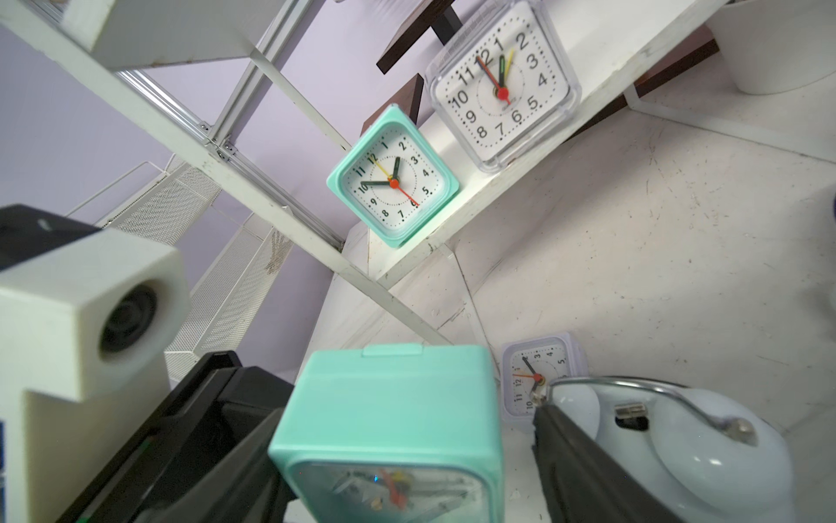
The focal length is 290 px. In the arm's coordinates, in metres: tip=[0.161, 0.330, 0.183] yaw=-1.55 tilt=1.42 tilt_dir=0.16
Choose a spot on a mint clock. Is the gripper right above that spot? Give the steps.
Mint clock: at (389, 398)
Going straight down, the gripper lands at: (414, 422)
Offset right in the picture ≈ 0.013 m (measured parallel to the ground, though from here the point appears left of the landing spot)
Offset up in the picture ≈ -0.006 m (measured parallel to the ground, though from here the point appears above the landing spot)
Picture right, in the arm's axes = (cos(yaw), sin(yaw)) = (cos(-1.55), sin(-1.55)) = (0.021, -1.000)
Picture up, in the arm's axes = (-sin(yaw), cos(yaw)) = (1.000, 0.021)
Move = offset right × picture right + offset up × picture up = 0.013 × (0.021, -1.000) + (-0.006) × (1.000, 0.021) = (-0.006, -0.013) m
Target = tip + move = (0.161, 0.330) + (-0.006, -0.013) = (0.155, 0.317) m
Length of the move = √((-0.006)² + (-0.013)²) = 0.014 m
Lined up (within 0.02 m)? 0.014 < 0.02, so yes
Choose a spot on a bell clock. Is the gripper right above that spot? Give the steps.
Bell clock: at (706, 435)
Going straight down, the gripper lands at: (414, 422)
Offset right in the picture ≈ 0.067 m
Offset up in the picture ≈ 0.001 m
Picture right, in the arm's axes = (cos(yaw), sin(yaw)) = (cos(-1.55), sin(-1.55)) = (0.021, -1.000)
Picture up, in the arm's axes = (-sin(yaw), cos(yaw)) = (1.000, 0.021)
Move = offset right × picture right + offset up × picture up = 0.067 × (0.021, -1.000) + 0.001 × (1.000, 0.021) = (0.002, -0.067) m
Target = tip + move = (0.161, 0.330) + (0.002, -0.067) = (0.163, 0.263) m
Length of the move = √(0.002² + (-0.067)²) = 0.067 m
Lined up (within 0.02 m)? 0.067 ≥ 0.02, so no
